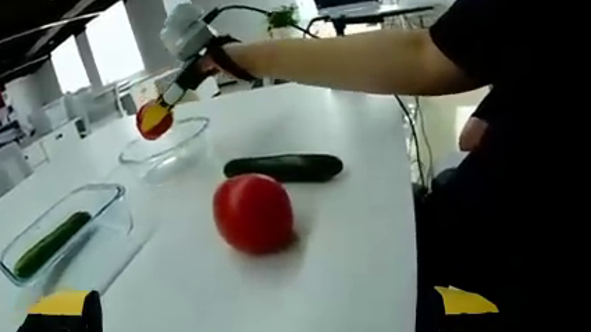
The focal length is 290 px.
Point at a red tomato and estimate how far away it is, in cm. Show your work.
Location: (251, 204)
Edges: (253, 174), (253, 253)
Apparent size = 253 - 174 = 79 px
Physical size ≈ 7.0 cm
Depth = focal length × physical size / apparent size = 290 × 7.0 / 79 = 25.7 cm
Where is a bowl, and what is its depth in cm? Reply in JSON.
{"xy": [156, 160], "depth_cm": 40.9}
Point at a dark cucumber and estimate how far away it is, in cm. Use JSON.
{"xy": [306, 167], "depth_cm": 34.0}
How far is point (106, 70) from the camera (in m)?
5.30
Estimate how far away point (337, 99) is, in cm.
61.5
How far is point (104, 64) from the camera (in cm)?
525.6
